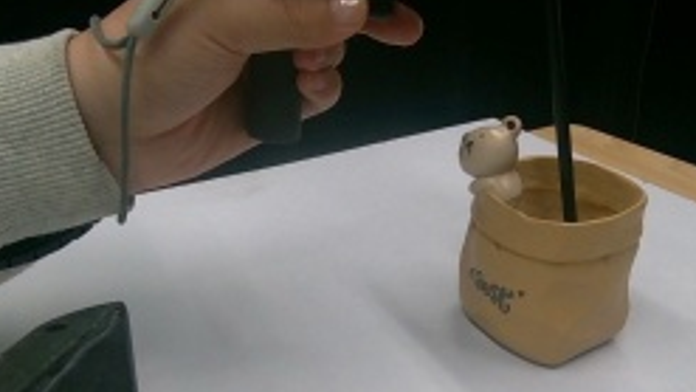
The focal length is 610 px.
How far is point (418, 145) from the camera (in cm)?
56.5
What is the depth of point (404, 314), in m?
0.34
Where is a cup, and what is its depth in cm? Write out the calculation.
Location: (548, 277)
Opposite edges: (462, 245), (628, 274)
Apparent span = √((628 - 462)² + (274 - 245)²) = 169 px
True span ≈ 7.8 cm
Distance = focal length · true span / apparent span = 610 · 7.8 / 169 = 28.2 cm
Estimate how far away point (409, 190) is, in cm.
47.8
